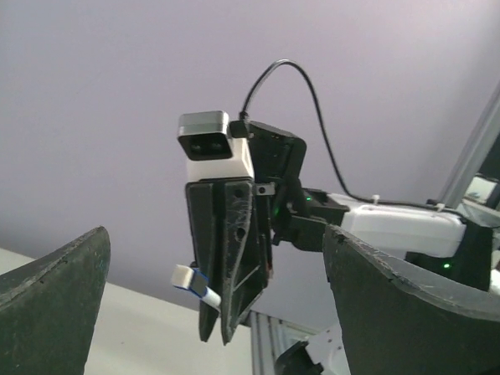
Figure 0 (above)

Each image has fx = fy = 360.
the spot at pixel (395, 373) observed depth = 0.092 metres
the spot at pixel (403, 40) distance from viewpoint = 0.730 metres
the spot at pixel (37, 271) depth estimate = 0.092 metres
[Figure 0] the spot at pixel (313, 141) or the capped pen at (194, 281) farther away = the spot at pixel (313, 141)
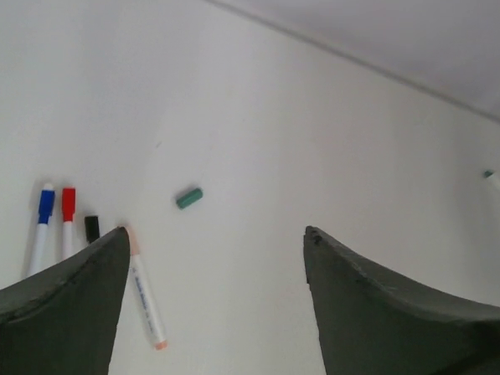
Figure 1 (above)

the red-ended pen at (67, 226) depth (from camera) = 0.331 metres
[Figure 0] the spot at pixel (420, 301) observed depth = 0.081 metres
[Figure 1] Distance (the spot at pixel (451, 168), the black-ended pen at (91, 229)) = 0.565 metres
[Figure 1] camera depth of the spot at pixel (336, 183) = 0.503 metres
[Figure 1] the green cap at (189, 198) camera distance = 0.394 metres
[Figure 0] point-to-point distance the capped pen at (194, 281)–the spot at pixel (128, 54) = 0.630 metres
